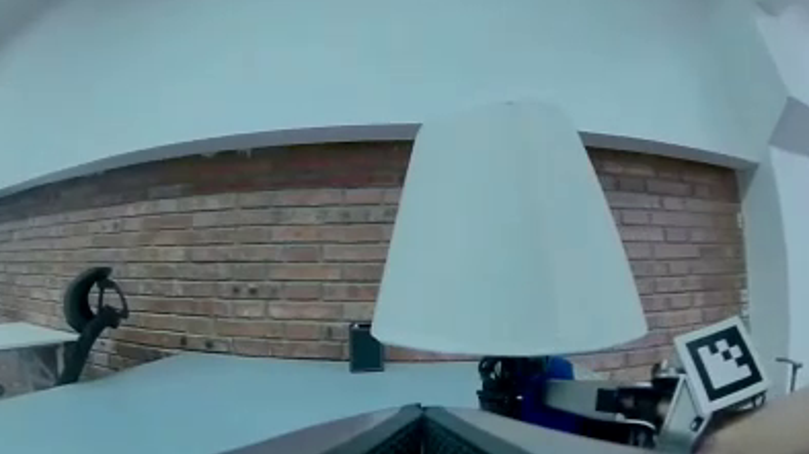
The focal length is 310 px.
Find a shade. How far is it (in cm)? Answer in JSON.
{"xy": [508, 257], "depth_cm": 17.9}
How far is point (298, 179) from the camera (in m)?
0.966
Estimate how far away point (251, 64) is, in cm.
87.4
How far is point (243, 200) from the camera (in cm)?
96.0
